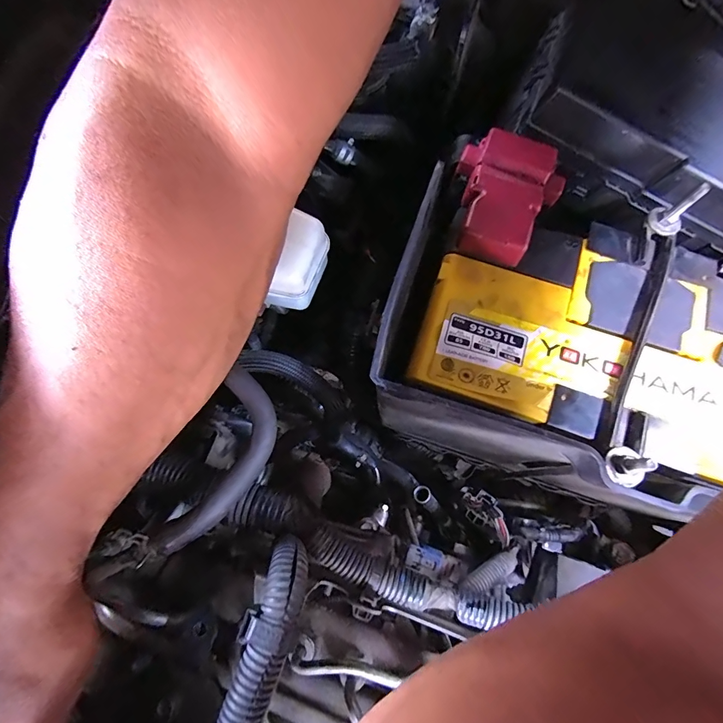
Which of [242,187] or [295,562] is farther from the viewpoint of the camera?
[295,562]

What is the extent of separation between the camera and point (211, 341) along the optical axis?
7.42 inches

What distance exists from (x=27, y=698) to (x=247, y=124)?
0.876 feet

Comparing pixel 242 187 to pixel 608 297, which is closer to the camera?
pixel 242 187

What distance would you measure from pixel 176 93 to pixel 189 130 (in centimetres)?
1.2

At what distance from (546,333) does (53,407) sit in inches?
11.61

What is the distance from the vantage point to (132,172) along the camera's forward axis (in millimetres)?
147

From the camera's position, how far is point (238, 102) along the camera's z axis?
0.497ft

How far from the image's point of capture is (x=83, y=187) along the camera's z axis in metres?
0.145

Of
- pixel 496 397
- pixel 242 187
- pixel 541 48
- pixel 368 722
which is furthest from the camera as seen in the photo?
pixel 541 48

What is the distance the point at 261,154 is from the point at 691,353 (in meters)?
0.321

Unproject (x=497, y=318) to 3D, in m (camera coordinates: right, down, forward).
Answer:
(0.101, -0.032, 0.293)

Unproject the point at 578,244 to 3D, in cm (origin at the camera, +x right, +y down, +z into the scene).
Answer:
(17.1, -9.2, 31.2)

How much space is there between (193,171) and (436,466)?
43.7 cm

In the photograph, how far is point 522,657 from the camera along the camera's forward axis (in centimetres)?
11.9

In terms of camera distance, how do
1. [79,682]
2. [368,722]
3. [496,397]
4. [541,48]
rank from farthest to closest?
[541,48]
[496,397]
[79,682]
[368,722]

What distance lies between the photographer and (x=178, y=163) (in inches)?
6.09

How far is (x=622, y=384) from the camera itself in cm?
27.7

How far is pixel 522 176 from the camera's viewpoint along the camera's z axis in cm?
29.7

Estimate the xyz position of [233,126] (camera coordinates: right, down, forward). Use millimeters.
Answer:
(-51, -94, 158)

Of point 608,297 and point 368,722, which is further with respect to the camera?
point 608,297

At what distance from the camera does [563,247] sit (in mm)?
312

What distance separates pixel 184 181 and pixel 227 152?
0.022m
